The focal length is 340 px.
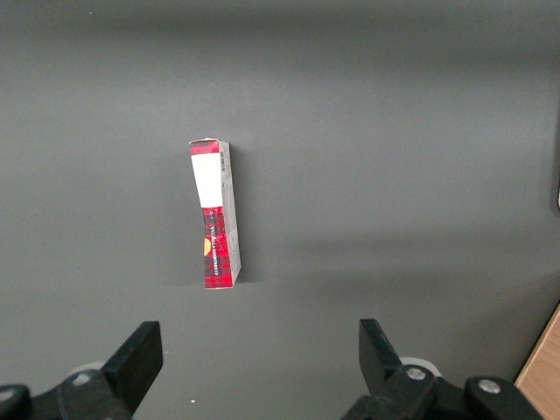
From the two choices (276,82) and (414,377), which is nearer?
(414,377)

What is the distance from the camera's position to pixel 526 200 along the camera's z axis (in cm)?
53.2

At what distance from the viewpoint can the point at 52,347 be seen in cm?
58.1

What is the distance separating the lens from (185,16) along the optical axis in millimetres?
483

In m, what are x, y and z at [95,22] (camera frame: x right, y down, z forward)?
(-0.268, -0.276, 0.485)

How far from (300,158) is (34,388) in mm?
635

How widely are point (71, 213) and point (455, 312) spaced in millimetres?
648

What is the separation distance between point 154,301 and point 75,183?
8.87 inches

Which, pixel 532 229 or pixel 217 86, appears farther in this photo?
pixel 532 229

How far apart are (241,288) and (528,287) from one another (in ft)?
1.56

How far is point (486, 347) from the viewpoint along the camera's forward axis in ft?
1.92

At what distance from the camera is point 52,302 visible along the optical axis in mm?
563

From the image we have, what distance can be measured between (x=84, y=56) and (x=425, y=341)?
0.70 metres

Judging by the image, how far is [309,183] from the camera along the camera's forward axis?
52.7 centimetres

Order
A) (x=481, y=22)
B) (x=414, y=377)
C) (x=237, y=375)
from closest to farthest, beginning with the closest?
(x=414, y=377)
(x=481, y=22)
(x=237, y=375)

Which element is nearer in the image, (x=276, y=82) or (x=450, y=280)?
(x=276, y=82)

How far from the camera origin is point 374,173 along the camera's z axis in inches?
20.64

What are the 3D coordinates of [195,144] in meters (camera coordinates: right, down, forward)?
(-0.118, -0.095, 0.462)

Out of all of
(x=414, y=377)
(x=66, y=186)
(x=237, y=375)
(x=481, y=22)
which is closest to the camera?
(x=414, y=377)

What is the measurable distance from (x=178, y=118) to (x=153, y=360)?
0.44 metres

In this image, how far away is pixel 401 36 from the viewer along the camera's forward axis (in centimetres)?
48.6

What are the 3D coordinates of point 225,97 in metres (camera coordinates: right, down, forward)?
(-0.085, -0.174, 0.503)

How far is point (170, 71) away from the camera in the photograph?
496mm
